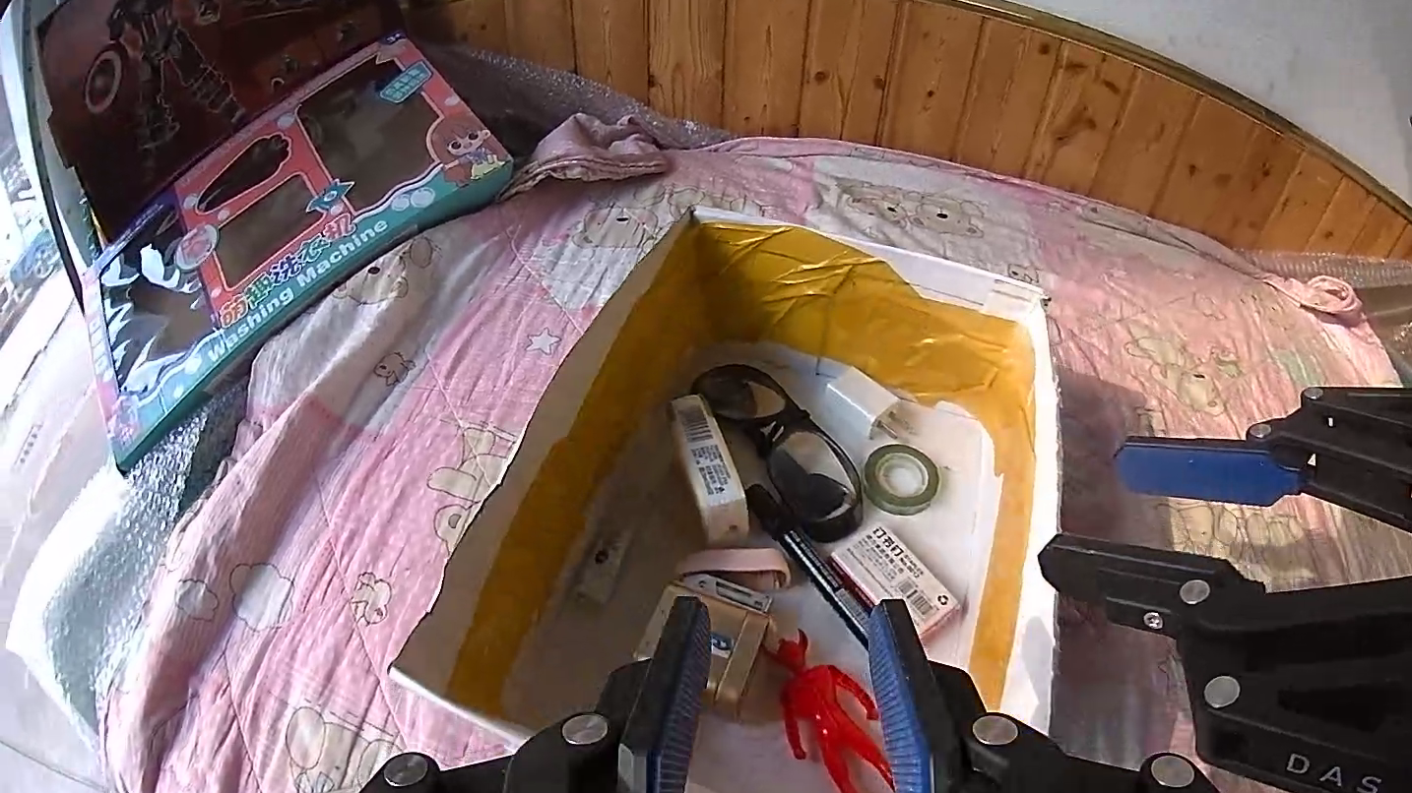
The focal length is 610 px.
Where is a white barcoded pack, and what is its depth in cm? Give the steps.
Location: (707, 466)
Edges: (684, 396), (735, 545)
Apparent size = √((735 − 684)² + (545 − 396)²) = 157 px
Physical size ≈ 8.9 cm
Distance from the camera = focal length × physical size ÷ apparent size = 610 × 8.9 ÷ 157 = 34.6 cm
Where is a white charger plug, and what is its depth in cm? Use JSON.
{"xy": [855, 405], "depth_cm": 40.1}
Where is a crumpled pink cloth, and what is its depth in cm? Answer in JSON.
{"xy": [602, 152], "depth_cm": 57.2}
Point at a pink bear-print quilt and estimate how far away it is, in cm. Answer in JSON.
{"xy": [375, 422], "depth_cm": 38.1}
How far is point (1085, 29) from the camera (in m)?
0.479
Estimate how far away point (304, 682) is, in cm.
26.1
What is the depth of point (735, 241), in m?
0.360
